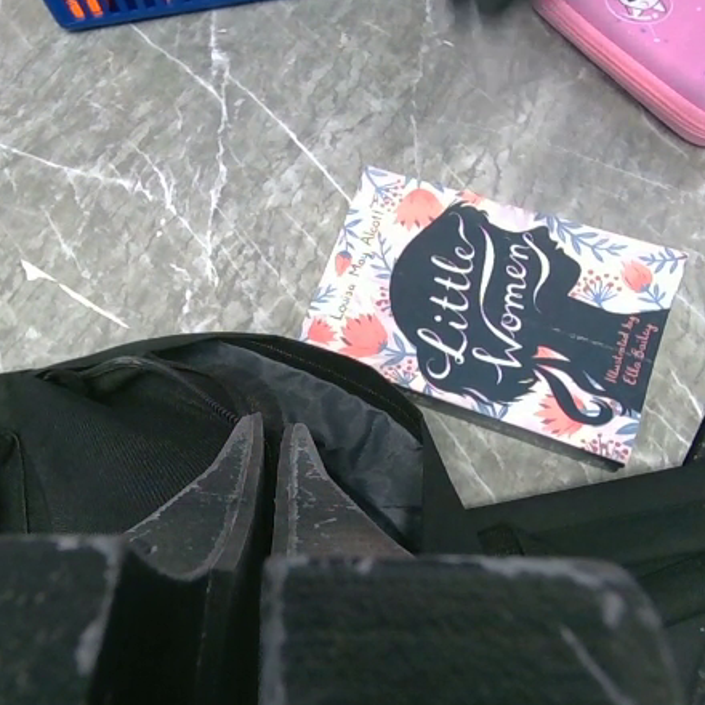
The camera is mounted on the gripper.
Tip to tip, the book measures about 0.209 m.
The blue basket appears at a camera distance of 0.504 m.
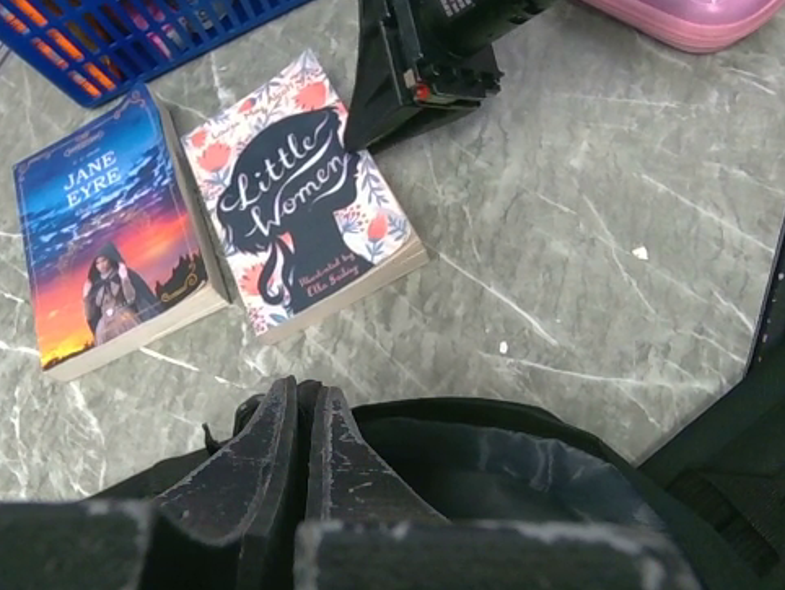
The blue basket appears at a camera distance of 0.505 m.
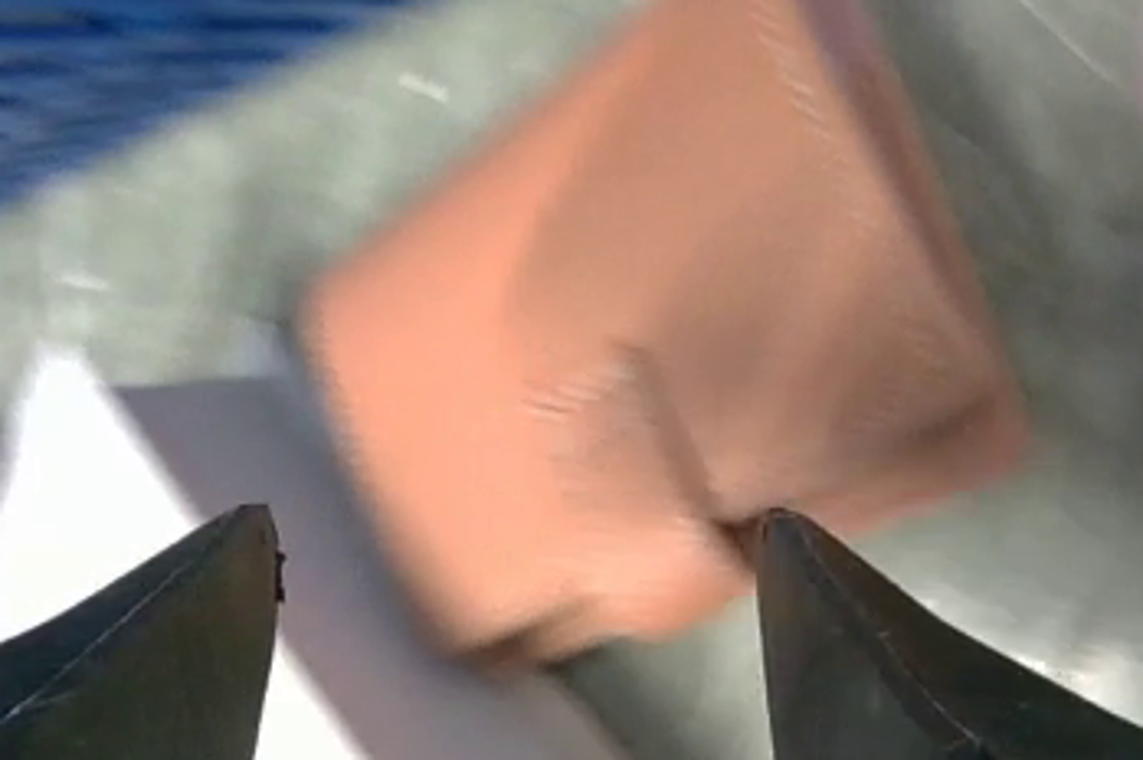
The tan leather wallet appears at a camera distance of 0.164 m.
